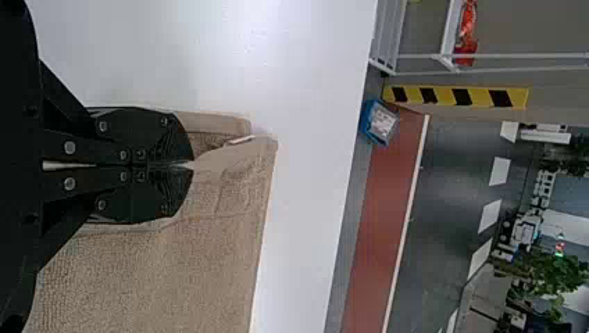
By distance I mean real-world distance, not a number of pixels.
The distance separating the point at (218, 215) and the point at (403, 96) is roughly 1.92 m.
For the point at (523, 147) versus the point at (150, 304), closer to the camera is the point at (150, 304).
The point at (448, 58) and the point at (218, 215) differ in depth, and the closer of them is the point at (218, 215).
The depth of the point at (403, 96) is 1.95 m.
